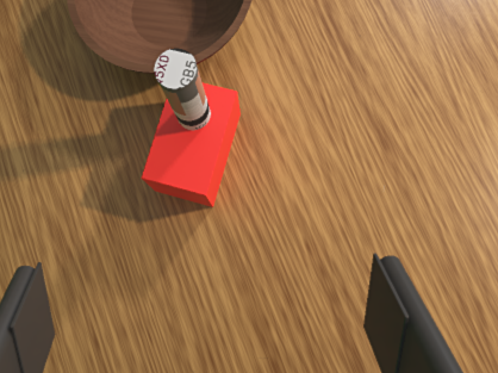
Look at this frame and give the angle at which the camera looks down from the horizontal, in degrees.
79°
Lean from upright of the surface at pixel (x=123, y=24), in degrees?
49°
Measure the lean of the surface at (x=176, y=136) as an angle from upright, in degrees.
90°
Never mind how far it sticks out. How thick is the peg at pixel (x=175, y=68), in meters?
0.020 m
